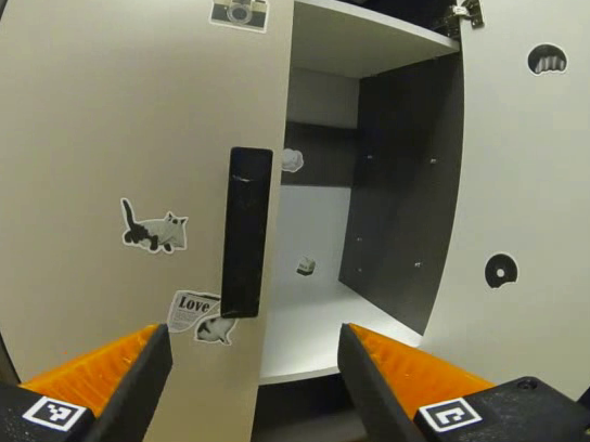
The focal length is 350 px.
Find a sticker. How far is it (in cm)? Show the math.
Location: (158, 233)
Opposite edges: (123, 221), (186, 239)
Span in the image = sqrt((186 - 123)^2 + (239 - 221)^2) = 66 px
Actual span: about 5.1 cm
Depth = focal length * actual span / span in the image = 350 * 5.1 / 66 = 27.0 cm
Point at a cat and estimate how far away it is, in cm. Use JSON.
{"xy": [212, 333], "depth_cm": 28.0}
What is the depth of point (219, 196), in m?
0.268
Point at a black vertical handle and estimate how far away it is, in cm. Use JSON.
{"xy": [251, 159], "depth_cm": 23.1}
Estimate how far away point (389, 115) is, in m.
0.526
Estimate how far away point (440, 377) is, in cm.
8.9
